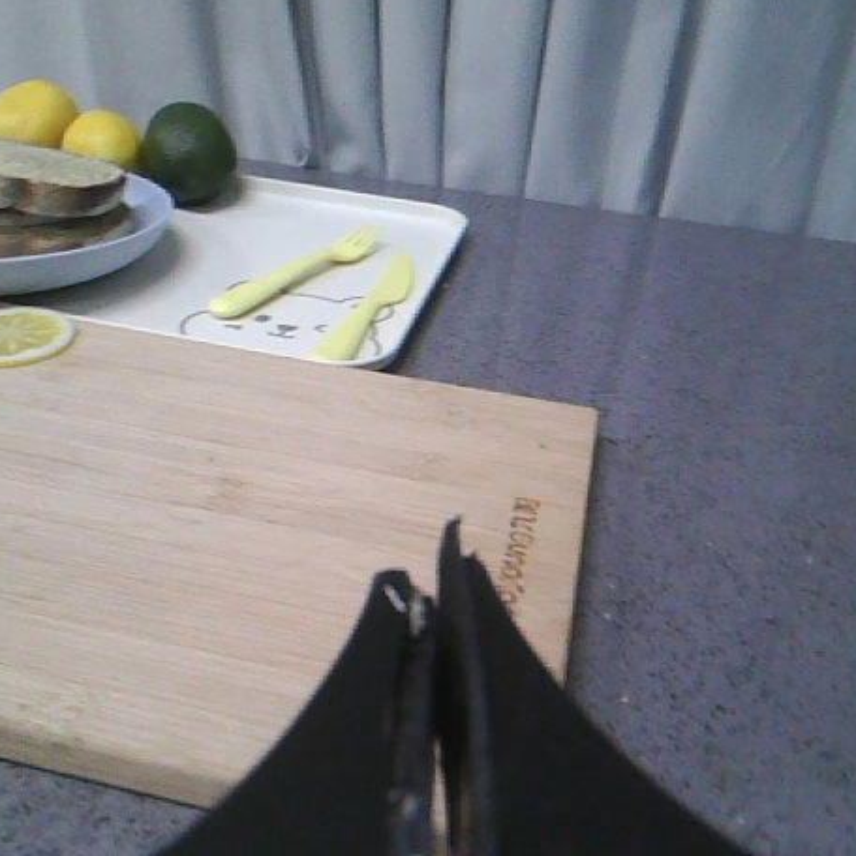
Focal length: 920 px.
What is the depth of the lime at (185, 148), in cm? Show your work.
True size ≈ 6.7 cm
Endpoints: (152, 117), (222, 183)
Size in pixels = √((222 - 152)² + (183 - 117)²) = 96 px
Depth = focal length · true size / size in pixels = 920 · 6.7 / 96 = 64.2 cm
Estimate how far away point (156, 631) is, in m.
0.30
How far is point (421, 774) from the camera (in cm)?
7.2
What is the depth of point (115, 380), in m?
0.44
